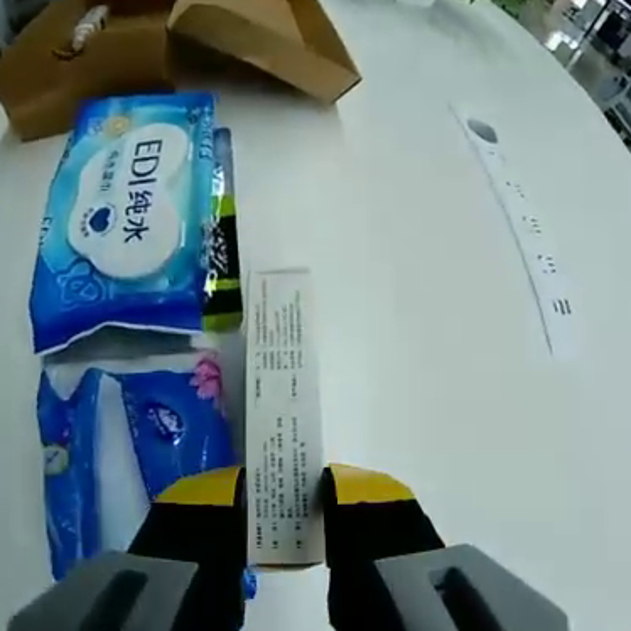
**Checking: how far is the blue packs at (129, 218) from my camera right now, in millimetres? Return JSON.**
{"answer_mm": 180}

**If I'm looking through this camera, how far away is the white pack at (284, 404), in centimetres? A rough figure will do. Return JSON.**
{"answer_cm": 13}

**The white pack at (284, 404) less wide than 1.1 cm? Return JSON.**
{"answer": false}

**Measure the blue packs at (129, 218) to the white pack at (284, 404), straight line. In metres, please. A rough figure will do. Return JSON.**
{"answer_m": 0.13}

